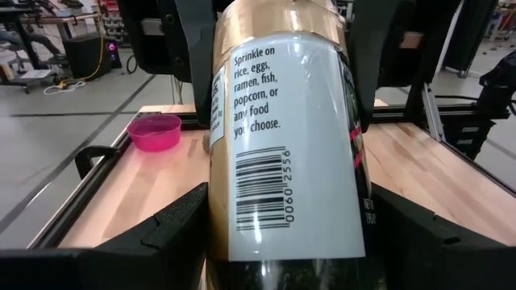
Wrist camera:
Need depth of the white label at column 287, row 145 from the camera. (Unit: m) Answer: Roughly 0.076 metres.
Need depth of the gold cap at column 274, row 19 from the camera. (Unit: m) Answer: Roughly 0.095 metres.
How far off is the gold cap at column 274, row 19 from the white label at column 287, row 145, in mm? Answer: Roughly 50 millimetres.
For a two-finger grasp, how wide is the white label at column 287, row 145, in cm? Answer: Roughly 3.7 centimetres.
